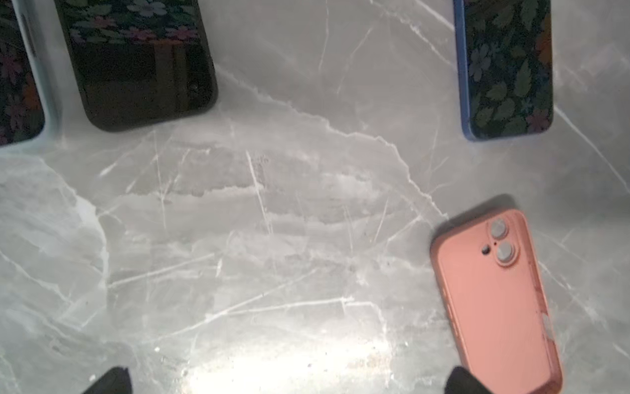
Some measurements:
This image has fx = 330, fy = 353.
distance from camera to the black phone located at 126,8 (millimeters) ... 175
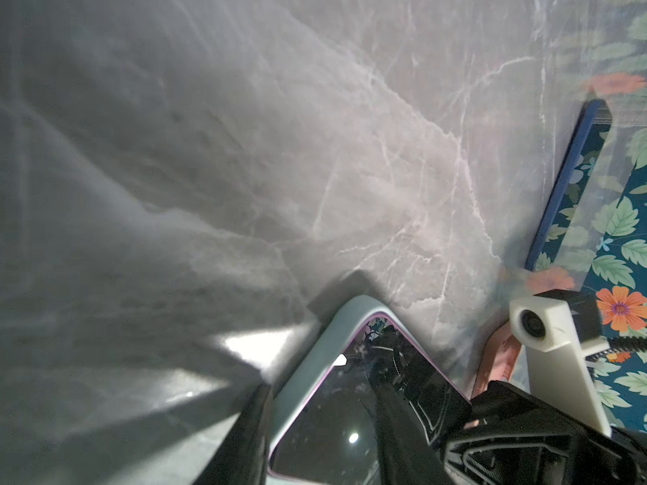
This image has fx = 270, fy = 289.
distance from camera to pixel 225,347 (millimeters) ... 83
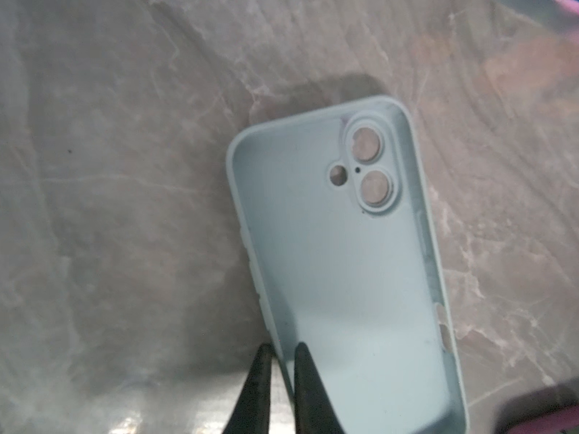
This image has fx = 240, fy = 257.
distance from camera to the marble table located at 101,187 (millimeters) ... 84
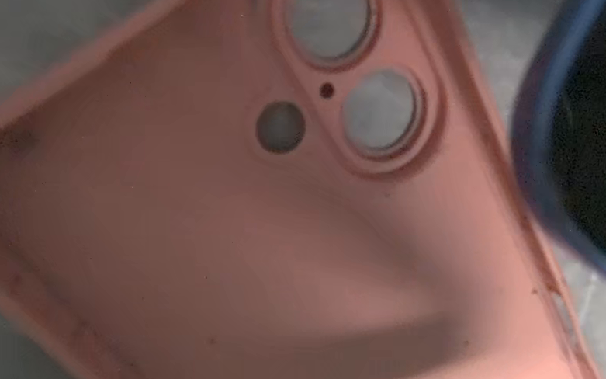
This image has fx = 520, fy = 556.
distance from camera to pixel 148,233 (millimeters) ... 86
